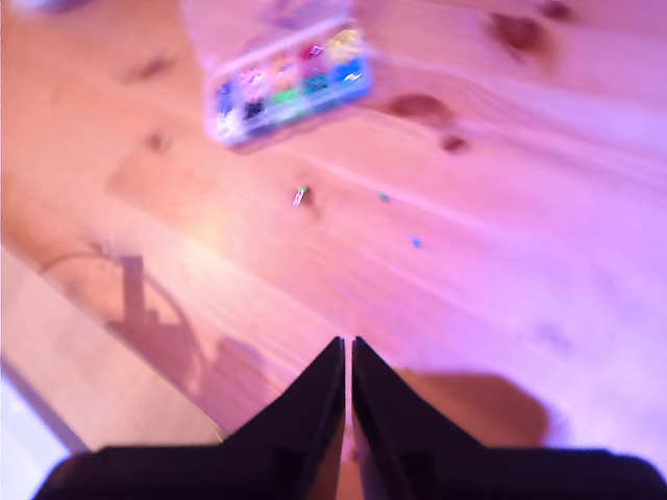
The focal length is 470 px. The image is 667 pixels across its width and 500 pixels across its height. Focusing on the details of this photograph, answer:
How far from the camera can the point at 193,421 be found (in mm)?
286

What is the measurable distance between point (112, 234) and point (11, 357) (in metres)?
0.117

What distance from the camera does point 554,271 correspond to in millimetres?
246

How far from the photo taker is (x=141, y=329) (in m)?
0.327

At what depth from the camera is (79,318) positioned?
1.148 feet

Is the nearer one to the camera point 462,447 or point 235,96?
point 462,447

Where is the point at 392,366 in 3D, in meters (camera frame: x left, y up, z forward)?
(-0.028, -0.062, 0.258)

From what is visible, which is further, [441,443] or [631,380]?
[631,380]

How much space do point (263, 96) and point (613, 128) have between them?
231 mm

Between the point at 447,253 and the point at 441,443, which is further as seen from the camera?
the point at 447,253

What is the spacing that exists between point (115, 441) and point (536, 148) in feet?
1.029

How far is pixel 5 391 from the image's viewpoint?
0.341 meters

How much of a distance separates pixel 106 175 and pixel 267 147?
6.03 inches

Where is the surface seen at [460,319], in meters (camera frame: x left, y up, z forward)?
(-0.064, -0.036, 0.255)

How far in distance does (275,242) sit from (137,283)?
4.42 inches

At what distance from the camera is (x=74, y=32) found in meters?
0.505

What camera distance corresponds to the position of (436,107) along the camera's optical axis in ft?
1.011

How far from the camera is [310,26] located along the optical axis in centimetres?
37.8

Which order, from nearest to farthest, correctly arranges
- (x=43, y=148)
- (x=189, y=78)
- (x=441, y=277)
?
(x=441, y=277)
(x=189, y=78)
(x=43, y=148)

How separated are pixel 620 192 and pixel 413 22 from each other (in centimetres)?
18.8

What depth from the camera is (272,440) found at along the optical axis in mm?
79

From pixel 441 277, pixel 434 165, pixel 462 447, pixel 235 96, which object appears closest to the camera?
pixel 462 447

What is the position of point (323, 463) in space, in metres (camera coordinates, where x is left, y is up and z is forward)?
(0.003, -0.040, 0.089)
